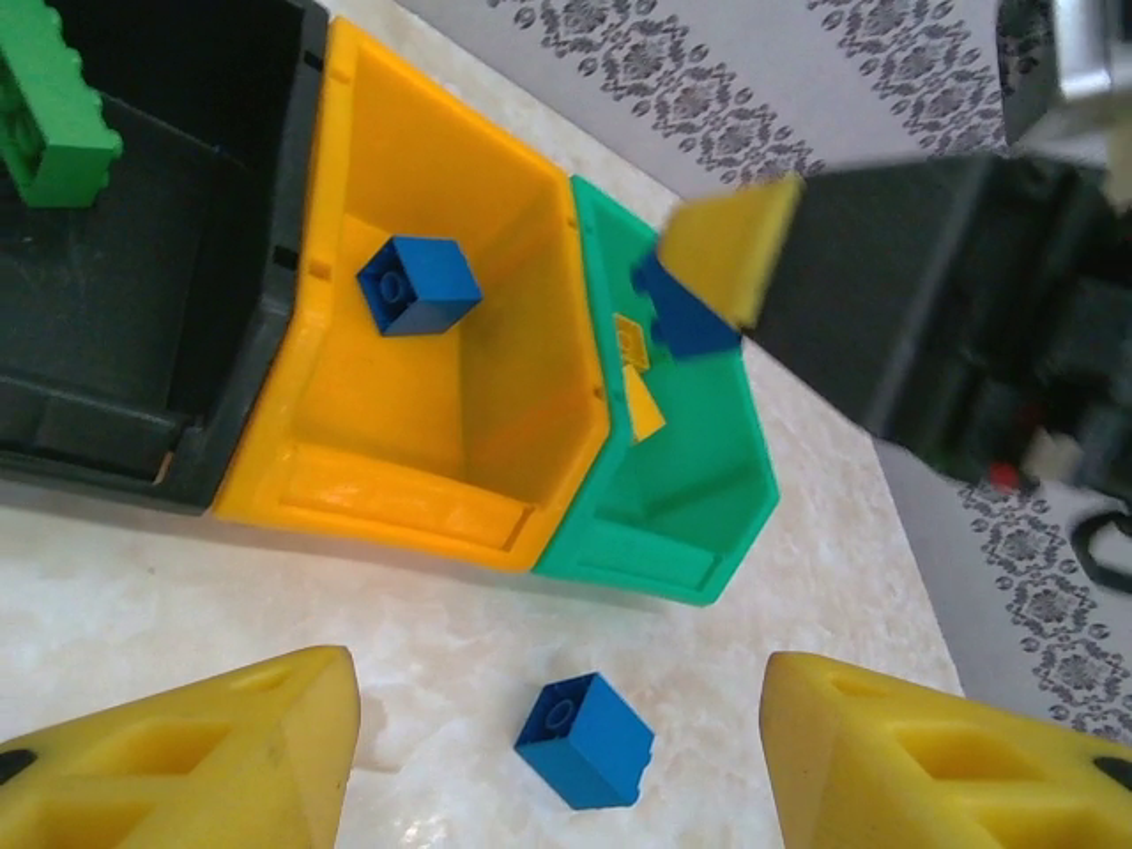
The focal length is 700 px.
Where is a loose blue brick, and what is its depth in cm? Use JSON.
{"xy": [584, 740], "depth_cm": 25.4}
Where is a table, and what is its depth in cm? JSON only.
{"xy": [177, 566], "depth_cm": 21.4}
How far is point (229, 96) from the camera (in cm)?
26.1
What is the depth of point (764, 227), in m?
0.143
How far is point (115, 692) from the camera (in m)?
0.190
